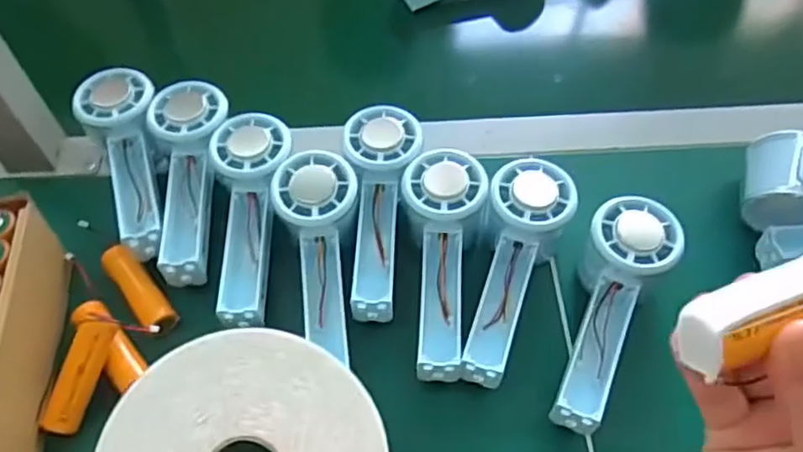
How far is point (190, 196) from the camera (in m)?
0.442
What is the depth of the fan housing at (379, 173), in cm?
45.6
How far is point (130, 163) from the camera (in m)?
0.453
